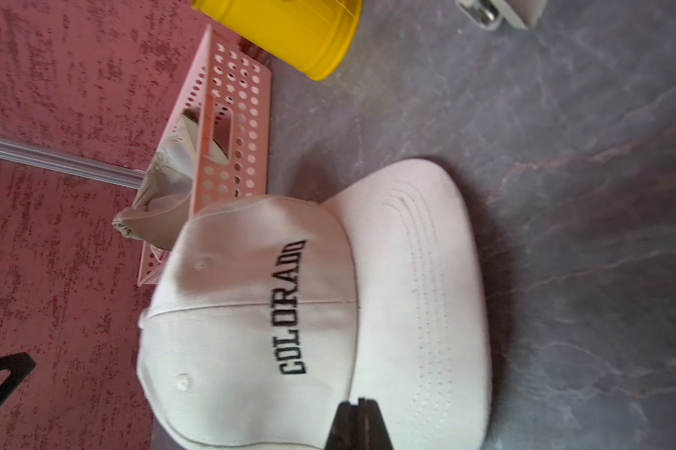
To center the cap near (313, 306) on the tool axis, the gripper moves 25 mm left and 20 mm down.
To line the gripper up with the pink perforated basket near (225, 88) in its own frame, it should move 151 mm left and 82 mm up.
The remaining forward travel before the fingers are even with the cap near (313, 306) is 80 mm.
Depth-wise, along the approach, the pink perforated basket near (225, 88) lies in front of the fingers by 324 mm.
